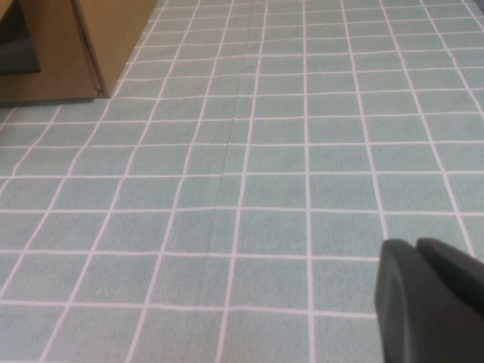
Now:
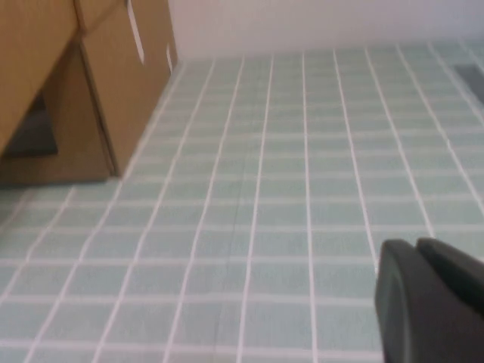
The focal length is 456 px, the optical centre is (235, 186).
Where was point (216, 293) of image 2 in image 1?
[209, 205]
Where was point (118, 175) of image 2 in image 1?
[105, 94]
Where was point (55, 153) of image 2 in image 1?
[38, 71]
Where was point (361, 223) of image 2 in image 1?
[361, 139]
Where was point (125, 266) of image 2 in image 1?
[115, 179]
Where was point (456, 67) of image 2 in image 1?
out of view
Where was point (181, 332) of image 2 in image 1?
[173, 241]
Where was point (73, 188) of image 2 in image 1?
[59, 107]
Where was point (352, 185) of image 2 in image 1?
[353, 103]
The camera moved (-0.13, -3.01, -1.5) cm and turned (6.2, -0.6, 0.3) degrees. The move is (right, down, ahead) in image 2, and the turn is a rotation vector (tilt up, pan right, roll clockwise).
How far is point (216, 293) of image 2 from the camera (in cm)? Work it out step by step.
Match in image 1: (209, 205)
Lens distortion: small
Corrected for the turn = (209, 205) rotated by (-6.2, 0.6, -0.3) degrees = (214, 255)
Disparity in y = 255 - 293 = -38 px
Pixels from centre = 255 - 186 = 69 px
Depth = (focal length * move down - pixels from centre * move ahead) / disparity = (456 * (-3.01) - 69 * (-1.5)) / (-38) = (-1372.56 - (-103.5)) / (-38) = -1269.06 / (-38) = 33.4 cm
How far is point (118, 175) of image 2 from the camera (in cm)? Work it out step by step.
Match in image 1: (105, 94)
Lens distortion: small
Corrected for the turn = (105, 94) rotated by (-6.2, 0.6, -0.3) degrees = (112, 145)
Disparity in y = 145 - 175 = -30 px
Pixels from centre = 145 - 186 = -41 px
Depth = (focal length * move down - pixels from centre * move ahead) / disparity = (456 * (-3.01) - (-41) * (-1.5)) / (-30) = (-1372.56 - 61.5) / (-30) = -1434.06 / (-30) = 47.8 cm
